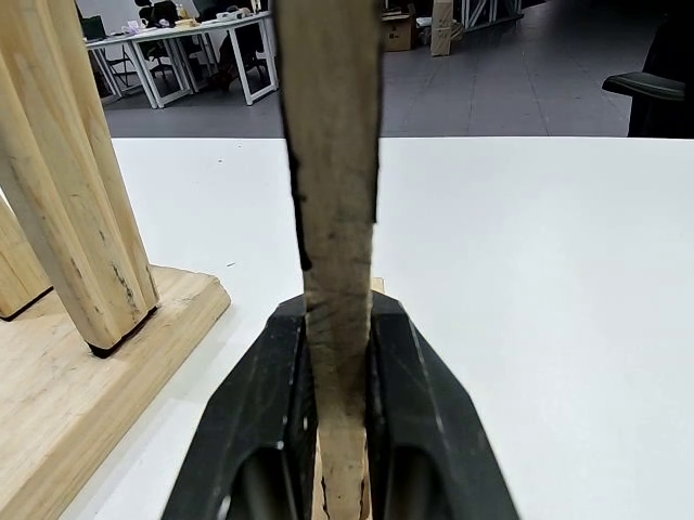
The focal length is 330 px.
How far is pixel x=566, y=220 from where the picture was taken?
Answer: 25.0 cm
How far is pixel x=287, y=293 from where the picture was taken?
Answer: 22.5 cm
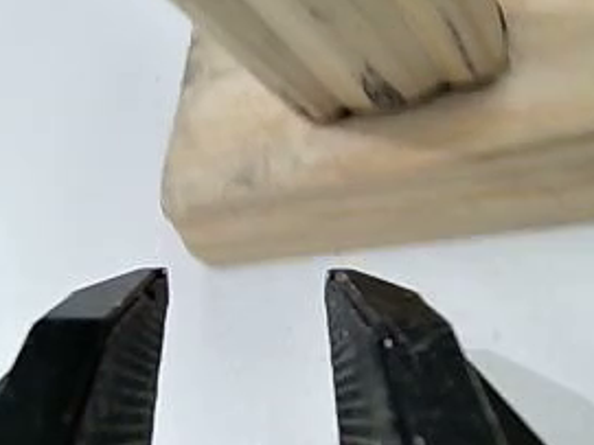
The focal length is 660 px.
How far is pixel x=338, y=336 from where the picture was taken?
Answer: 9.2 cm
How far is pixel x=391, y=123 from where the picture was taken?
Answer: 13.0 cm
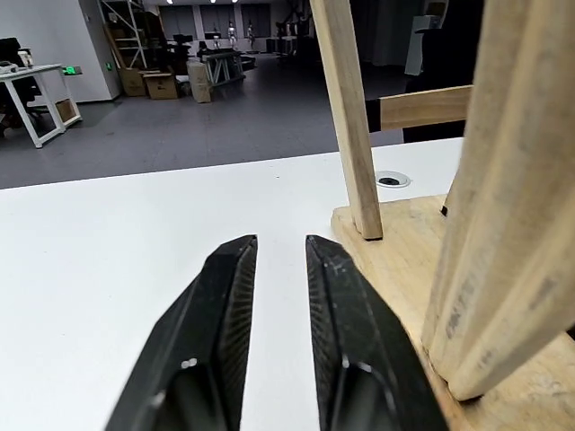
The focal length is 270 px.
How far is pixel x=321, y=268 from where the picture was taken?
Answer: 7.3 cm
How far is pixel x=73, y=199 from where the picture was taken?
Answer: 38.1 cm
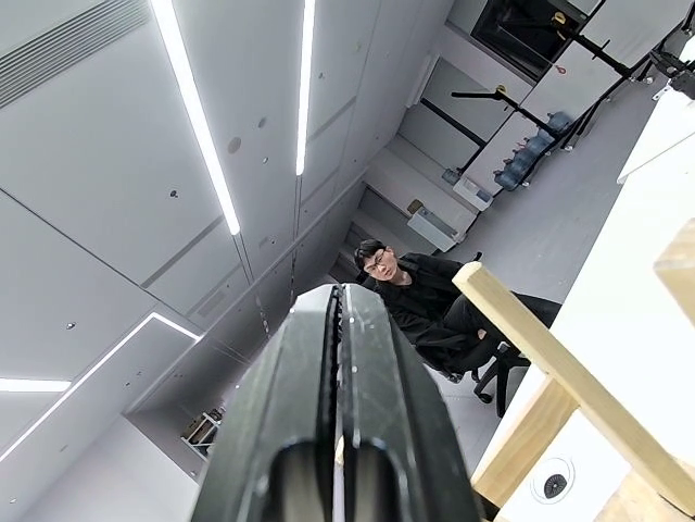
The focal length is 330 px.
How far is pixel x=658, y=347 from where the picture was taken?
Answer: 36.6 cm
How far is pixel x=604, y=429 from where the picture was taken?
Answer: 18.2 cm
